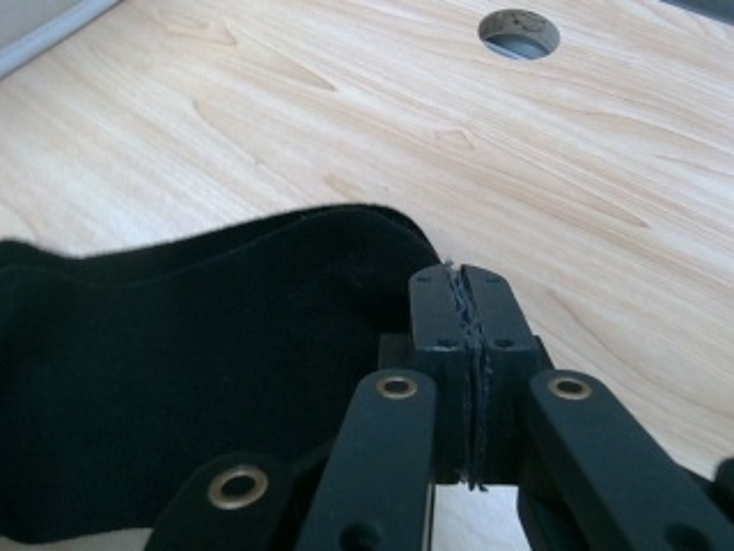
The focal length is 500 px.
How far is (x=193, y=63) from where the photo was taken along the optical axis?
291 mm

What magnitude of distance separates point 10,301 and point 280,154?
128mm

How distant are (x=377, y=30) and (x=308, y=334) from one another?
19.9 centimetres

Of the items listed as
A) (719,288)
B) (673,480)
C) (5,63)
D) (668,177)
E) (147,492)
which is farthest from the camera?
(5,63)

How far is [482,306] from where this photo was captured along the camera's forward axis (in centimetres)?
9.0

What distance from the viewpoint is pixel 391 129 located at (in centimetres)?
25.8

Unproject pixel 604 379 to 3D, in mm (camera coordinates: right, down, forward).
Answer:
(93, 41, 187)

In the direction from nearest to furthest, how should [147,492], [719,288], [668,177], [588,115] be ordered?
[147,492] < [719,288] < [668,177] < [588,115]

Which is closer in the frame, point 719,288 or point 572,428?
point 572,428

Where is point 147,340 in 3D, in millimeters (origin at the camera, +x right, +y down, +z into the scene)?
(-86, 26, 205)

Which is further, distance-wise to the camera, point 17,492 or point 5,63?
point 5,63

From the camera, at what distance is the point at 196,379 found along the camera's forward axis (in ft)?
0.649

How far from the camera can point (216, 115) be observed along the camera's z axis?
26.9 cm

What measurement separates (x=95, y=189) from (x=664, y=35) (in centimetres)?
33.1

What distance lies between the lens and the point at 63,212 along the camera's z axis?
242 millimetres

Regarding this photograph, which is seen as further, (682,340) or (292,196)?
(292,196)

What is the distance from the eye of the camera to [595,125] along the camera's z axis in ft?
0.833

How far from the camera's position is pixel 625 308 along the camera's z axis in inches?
7.91

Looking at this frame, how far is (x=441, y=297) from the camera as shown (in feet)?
0.313

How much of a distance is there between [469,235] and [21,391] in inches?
7.38

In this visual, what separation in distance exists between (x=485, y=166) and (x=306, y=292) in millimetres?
109

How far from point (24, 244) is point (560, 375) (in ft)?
0.789

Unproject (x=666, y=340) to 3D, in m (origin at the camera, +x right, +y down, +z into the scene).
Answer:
(0.122, 0.027, 0.193)
